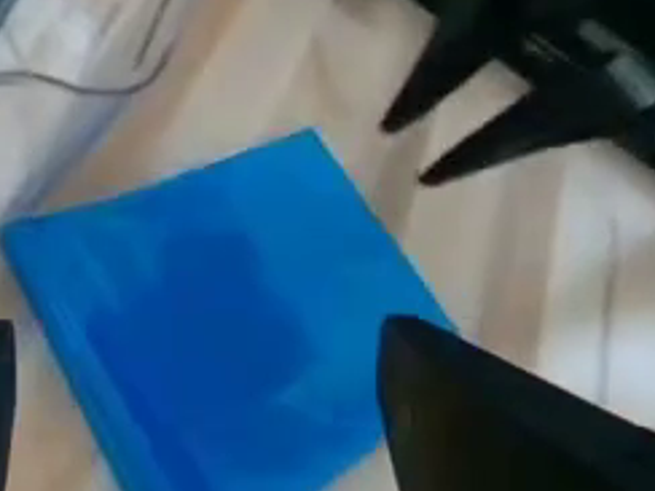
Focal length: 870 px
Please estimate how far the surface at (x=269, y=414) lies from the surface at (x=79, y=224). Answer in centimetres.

Estimated: 10.2 cm.

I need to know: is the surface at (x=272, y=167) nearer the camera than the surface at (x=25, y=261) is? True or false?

false

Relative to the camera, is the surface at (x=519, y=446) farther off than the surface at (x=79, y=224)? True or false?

false

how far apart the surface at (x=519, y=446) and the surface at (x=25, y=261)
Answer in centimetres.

26.4 cm or so.

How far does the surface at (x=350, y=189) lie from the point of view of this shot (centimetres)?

It's about 42.2 cm away.

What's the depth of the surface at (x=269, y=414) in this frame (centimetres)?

33.4 cm.

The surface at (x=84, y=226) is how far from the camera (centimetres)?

Around 32.4 cm.

